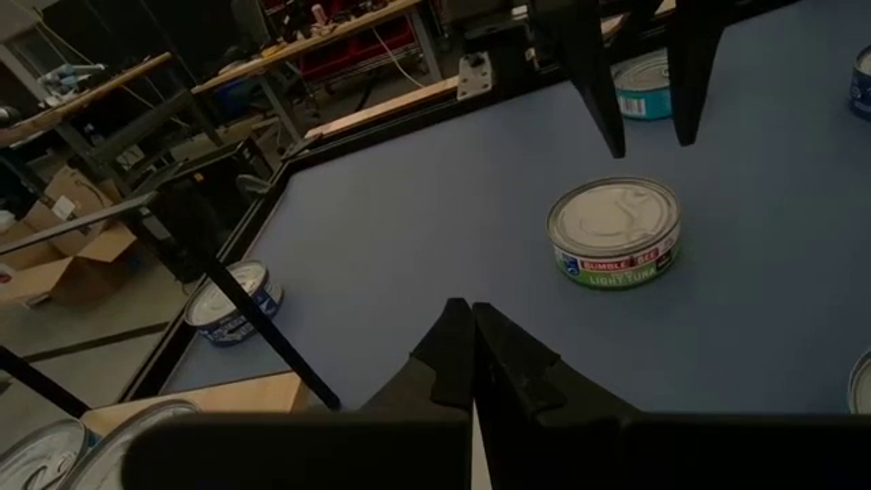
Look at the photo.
Tell me if the green-labelled tin at column 614, row 233 is wider than 0.19 meters. Answer: no
Report the depth value at the green-labelled tin at column 614, row 233. Report lengths in m. Round it. Answer: 0.29
